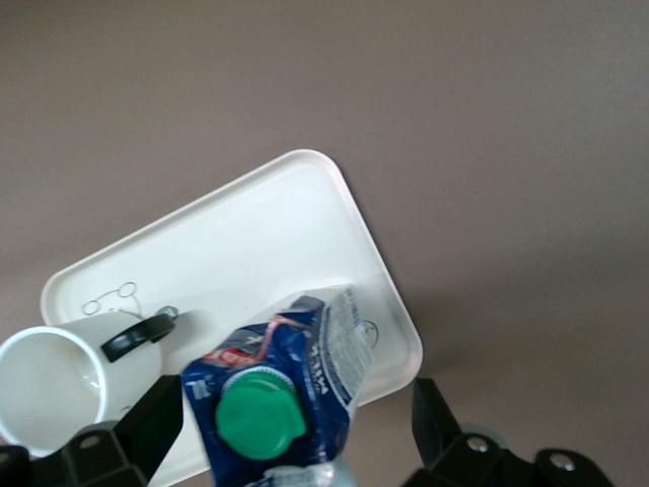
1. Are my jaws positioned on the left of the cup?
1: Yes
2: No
2
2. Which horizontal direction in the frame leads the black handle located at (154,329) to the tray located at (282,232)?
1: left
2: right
2
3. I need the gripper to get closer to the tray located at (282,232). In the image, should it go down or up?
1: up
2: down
1
